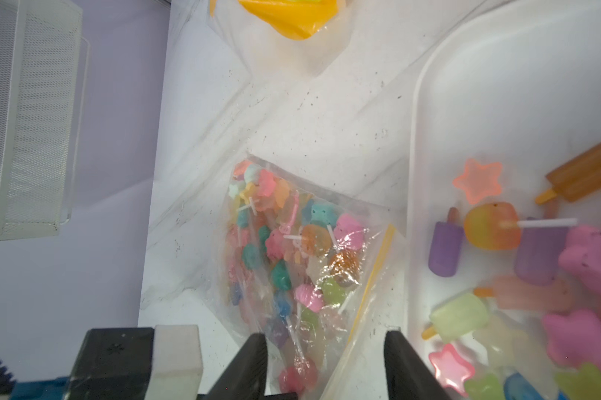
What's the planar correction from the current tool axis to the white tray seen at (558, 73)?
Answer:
105 millimeters to the right; 86 millimeters up
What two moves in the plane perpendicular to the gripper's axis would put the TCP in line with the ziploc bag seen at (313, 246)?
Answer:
8 millimeters to the left; 28 millimeters down
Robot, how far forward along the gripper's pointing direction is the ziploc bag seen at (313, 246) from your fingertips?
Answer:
approximately 98 millimeters
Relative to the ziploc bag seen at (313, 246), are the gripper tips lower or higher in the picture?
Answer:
lower
